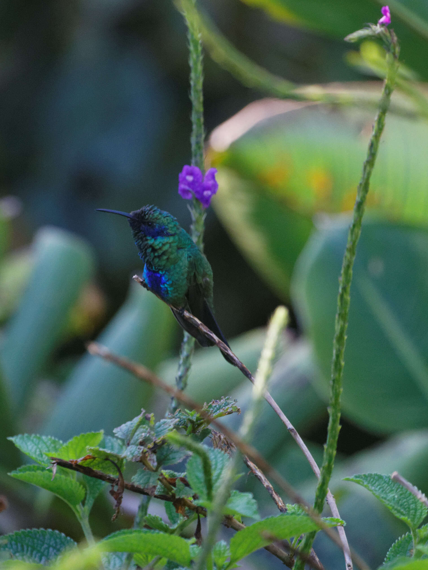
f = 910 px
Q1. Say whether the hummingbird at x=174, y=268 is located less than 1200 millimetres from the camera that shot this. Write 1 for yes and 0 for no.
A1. 1

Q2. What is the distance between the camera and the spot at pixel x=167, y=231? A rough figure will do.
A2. Measured from the camera, the spot at pixel x=167, y=231 is 534 millimetres away.

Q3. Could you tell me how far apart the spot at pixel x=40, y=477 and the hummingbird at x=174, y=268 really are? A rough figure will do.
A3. Taking depth into account, the spot at pixel x=40, y=477 and the hummingbird at x=174, y=268 are 153 millimetres apart.

